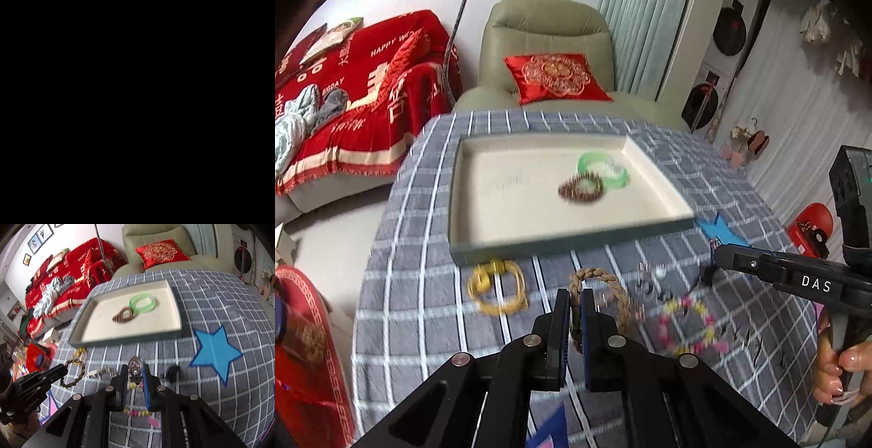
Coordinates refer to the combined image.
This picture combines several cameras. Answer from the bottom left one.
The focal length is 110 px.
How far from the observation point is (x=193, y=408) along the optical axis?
51 millimetres

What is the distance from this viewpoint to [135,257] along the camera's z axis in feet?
2.99

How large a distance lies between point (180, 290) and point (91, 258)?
101.8 cm

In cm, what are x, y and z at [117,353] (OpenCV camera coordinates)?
(-4.4, 3.9, 22.9)

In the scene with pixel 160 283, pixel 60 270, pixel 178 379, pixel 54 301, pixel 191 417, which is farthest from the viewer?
pixel 60 270

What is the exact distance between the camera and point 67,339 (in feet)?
1.06

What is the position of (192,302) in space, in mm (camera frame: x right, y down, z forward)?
(152, -94, 257)

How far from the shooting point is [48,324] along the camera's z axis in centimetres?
121.6

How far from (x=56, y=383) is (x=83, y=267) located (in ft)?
5.12

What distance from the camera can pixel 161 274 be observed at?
400 mm

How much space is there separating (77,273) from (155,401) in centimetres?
176.2

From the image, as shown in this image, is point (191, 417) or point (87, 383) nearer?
point (191, 417)

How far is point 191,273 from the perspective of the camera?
35.4 centimetres

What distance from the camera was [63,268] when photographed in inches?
44.72

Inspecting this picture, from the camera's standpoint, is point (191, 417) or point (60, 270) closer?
point (191, 417)

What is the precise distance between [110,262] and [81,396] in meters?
1.28

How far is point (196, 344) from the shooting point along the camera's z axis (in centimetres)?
18.9

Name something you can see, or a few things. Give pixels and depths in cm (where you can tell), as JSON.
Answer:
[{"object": "heart charm", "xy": [135, 363], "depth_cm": 13.3}, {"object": "bead bracelet", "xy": [137, 413]}, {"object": "blue star", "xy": [213, 352], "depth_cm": 16.7}, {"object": "black clip", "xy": [173, 373], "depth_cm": 16.5}]
